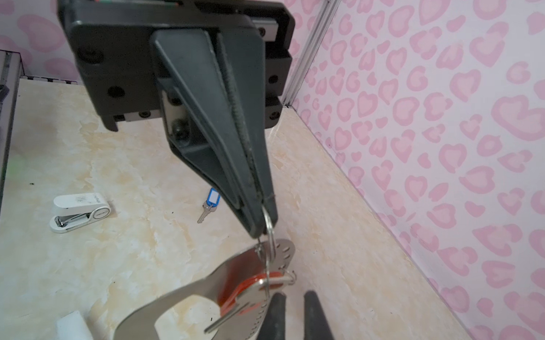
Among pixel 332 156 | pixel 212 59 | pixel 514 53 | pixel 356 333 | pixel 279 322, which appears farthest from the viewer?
pixel 332 156

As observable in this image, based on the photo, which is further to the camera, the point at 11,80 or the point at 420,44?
the point at 420,44

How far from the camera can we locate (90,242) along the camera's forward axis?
371 mm

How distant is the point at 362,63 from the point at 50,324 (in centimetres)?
81.2

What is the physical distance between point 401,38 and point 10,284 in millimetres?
845

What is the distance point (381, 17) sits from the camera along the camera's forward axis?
0.66 meters

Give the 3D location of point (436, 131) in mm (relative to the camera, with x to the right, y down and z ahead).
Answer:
(402, -87, 564)

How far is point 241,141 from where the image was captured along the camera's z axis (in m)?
0.10

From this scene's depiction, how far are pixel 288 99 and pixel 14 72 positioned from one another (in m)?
0.72

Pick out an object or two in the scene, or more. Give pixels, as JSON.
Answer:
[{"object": "flat grey D-shaped metal keyring", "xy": [132, 336]}]

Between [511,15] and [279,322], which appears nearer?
[279,322]

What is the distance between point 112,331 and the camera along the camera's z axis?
0.31 metres

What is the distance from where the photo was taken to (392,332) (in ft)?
1.46

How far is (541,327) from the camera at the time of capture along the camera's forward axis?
0.43 metres

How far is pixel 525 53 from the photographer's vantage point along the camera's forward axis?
0.43 m

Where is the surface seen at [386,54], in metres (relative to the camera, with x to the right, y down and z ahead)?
(0.322, -0.303, 0.655)

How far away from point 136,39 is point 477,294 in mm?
729

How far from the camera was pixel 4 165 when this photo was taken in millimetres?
404
